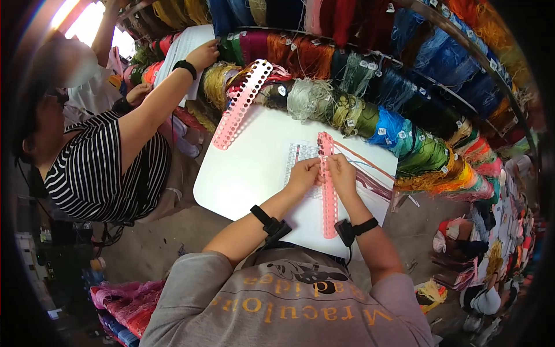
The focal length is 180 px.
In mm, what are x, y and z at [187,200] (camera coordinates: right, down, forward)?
(-384, 104, 666)

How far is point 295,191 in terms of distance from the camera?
15.42 inches

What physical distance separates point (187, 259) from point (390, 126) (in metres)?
0.591

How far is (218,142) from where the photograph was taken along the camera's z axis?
1.692 feet

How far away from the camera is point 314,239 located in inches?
18.50

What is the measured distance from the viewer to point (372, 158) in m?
0.501

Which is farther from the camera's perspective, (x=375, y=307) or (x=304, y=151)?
(x=304, y=151)

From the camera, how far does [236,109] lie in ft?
1.571

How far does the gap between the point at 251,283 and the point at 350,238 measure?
28.2 cm

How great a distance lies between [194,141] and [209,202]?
111.1cm

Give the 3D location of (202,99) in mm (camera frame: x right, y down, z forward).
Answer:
(-270, -266, 536)

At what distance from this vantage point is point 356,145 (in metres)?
0.511

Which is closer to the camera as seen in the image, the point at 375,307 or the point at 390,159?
the point at 375,307

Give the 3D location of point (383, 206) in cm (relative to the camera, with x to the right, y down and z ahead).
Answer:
(31.4, 9.4, 47.2)

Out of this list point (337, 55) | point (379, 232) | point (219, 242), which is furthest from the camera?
point (337, 55)

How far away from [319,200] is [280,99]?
0.984 ft

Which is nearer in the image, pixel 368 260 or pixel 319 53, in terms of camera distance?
pixel 368 260

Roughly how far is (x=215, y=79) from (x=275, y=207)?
0.423 m

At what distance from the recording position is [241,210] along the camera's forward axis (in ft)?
1.634

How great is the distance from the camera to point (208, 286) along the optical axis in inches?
8.96

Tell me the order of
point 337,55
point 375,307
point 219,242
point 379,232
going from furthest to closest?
1. point 337,55
2. point 379,232
3. point 219,242
4. point 375,307

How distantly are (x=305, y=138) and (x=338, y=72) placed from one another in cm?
24.6

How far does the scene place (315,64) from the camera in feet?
1.582
